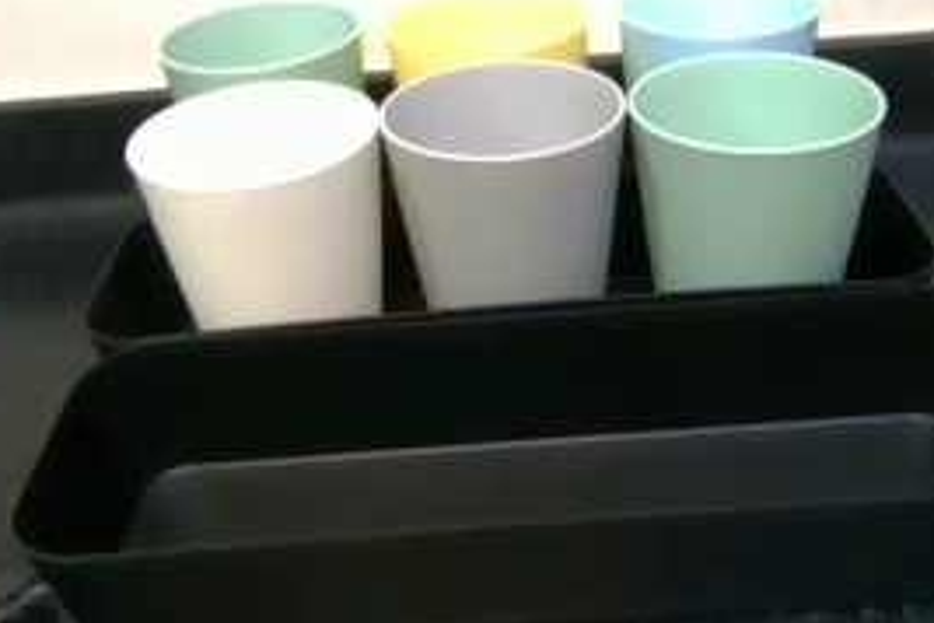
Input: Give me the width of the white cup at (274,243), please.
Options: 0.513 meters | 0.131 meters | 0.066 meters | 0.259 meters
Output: 0.066 meters
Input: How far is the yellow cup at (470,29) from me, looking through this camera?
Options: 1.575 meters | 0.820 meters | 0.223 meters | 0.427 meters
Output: 0.427 meters
